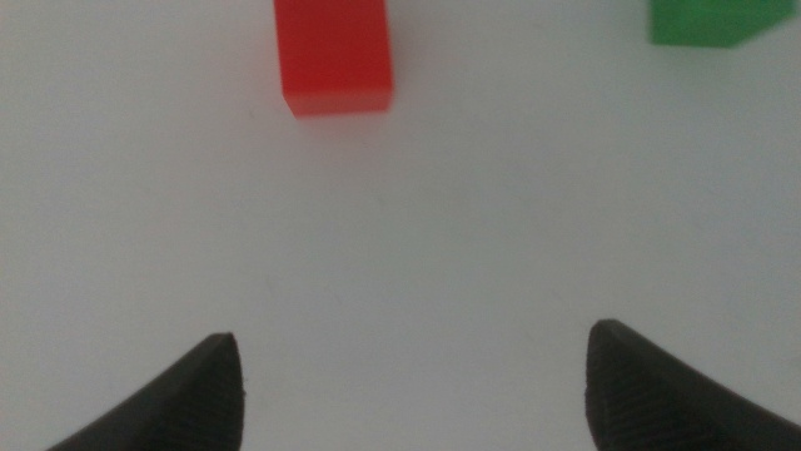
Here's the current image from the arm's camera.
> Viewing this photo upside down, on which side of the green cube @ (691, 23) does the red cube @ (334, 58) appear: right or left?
right
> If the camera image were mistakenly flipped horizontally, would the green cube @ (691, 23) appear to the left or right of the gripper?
left
